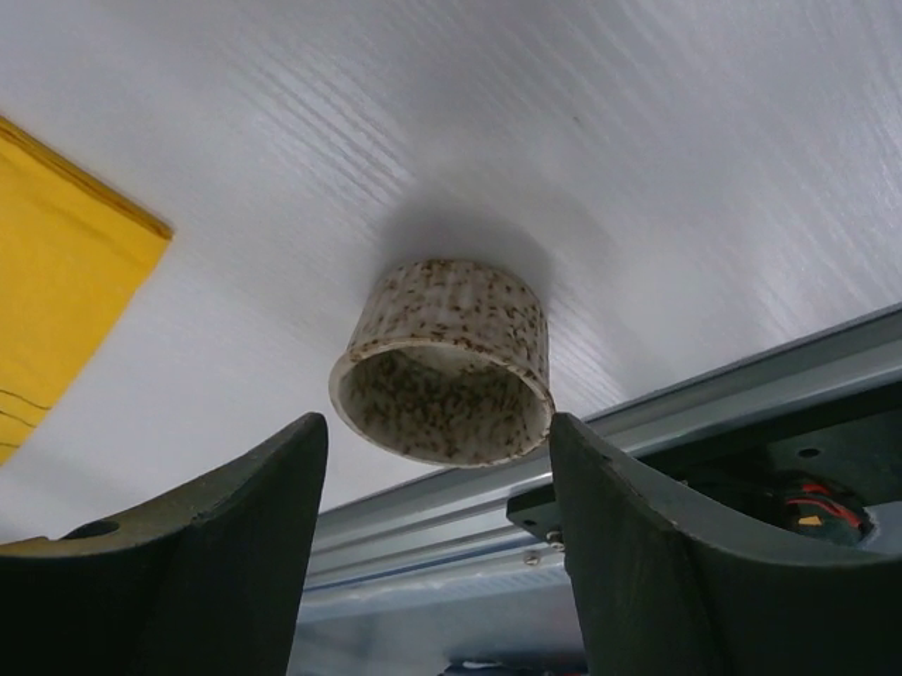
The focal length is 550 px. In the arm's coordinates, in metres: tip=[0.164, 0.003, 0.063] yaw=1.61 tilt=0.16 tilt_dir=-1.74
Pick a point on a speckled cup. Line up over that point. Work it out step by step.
Speckled cup: pixel (443, 359)
Spot straight below the gripper: (464, 283)
Error right in the image: about -0.006 m
Error up in the image: about -0.035 m
Image right, in the arm's axes = (cos(yaw), sin(yaw)) = (cos(1.61), sin(1.61)) = (-0.039, 0.999)
Image up, in the arm's axes = (-sin(yaw), cos(yaw)) = (-0.999, -0.039)
Move = error right * image right + error up * image up = -0.006 * (-0.039, 0.999) + (-0.035) * (-0.999, -0.039) = (0.035, -0.005) m
New position = tip + move = (0.164, 0.003) + (0.035, -0.005) = (0.199, -0.002) m
Length of the move = sqrt(0.035^2 + (-0.005)^2) = 0.035 m
Already lined up (within 0.02 m)? 0.035 >= 0.02, so no
